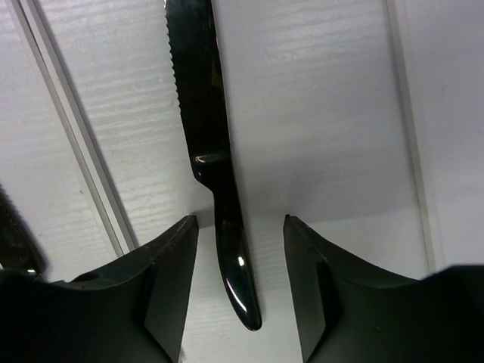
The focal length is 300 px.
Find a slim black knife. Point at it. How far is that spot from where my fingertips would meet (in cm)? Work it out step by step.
Where the fingertips would meet: at (239, 222), depth ≈ 14.9 cm
Slim black knife: at (190, 22), depth ≈ 11.1 cm
Forward = object depth - fingertip depth = 11.1 - 14.9 = -3.8 cm
Right of the fingertips ≈ -1.8 cm
Down from the fingertips ≈ -8.0 cm
Distance = √(forward² + right² + down²) = √((-3.8)² + (-1.8)² + (-8.0)²) = 9.0 cm
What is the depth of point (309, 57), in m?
0.119
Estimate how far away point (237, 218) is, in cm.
14.6
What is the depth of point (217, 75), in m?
0.119
